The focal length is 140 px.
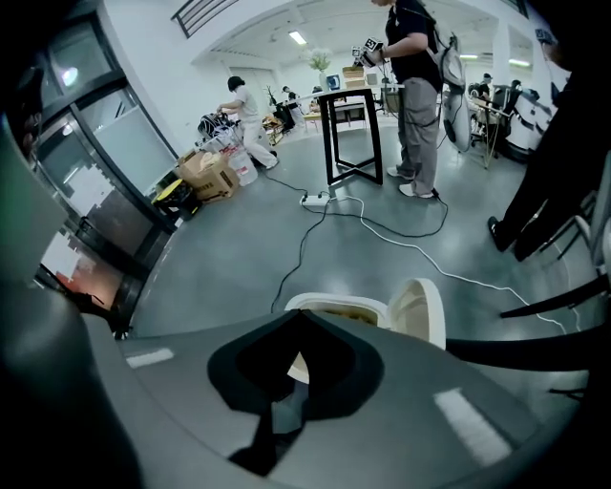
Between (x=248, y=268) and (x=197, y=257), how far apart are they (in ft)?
2.426

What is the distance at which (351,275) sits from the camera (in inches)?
28.45

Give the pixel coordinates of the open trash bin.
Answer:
(334, 304)

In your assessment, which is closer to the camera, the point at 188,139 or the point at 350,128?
the point at 188,139

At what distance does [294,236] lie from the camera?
3.321 ft

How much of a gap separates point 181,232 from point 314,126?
3.971 meters

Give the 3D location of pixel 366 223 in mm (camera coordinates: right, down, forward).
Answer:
(410, -106, 881)

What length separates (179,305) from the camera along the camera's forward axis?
3.209ft

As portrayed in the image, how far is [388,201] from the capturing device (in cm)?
92.5

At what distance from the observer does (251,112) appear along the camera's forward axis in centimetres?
152.6

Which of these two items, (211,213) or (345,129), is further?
(345,129)

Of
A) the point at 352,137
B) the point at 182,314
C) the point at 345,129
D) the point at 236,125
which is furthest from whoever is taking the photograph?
the point at 345,129

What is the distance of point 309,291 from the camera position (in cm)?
74.4

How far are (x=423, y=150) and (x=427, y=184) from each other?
24.2cm

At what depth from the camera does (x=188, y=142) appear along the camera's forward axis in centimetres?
165.7

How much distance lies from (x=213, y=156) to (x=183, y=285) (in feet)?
5.173

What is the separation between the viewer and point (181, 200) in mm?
1608

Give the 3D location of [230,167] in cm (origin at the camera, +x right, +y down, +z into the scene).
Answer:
(-95.0, -96.3, 167.7)
